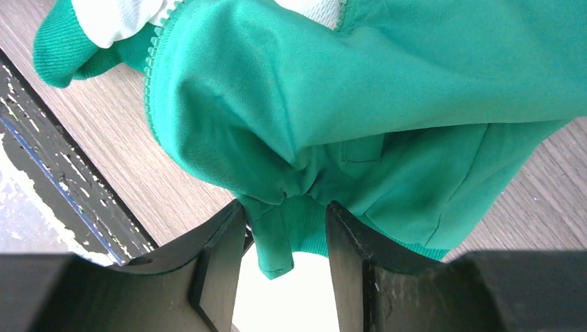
Prompt: How far back from the spot at pixel <551, 25> is the spot at pixel <491, 152> along the optical axis?
Response: 21 mm

Prompt: How distant is the spot at pixel <264, 249> from the spot at pixel <187, 286>?
Response: 85 mm

Prompt: Is the distance from the camera to the spot at pixel <264, 249> smaller than the distance from the camera to the spot at pixel <343, 236>? (Y/N)
Response: N

Prompt: If you measured from the camera, would the spot at pixel <124, 189> or the spot at pixel <187, 286> be closer?
Response: the spot at pixel <187, 286>

Prompt: Could you estimate how far the spot at pixel <58, 106> is from the camera?
Response: 285 mm

Prompt: what is distance between the spot at pixel <551, 25> and the spot at pixel <124, 189>
Response: 319 mm

Prompt: How far is the spot at pixel <491, 152> from the spot at pixel <343, 236>?
Response: 76 mm

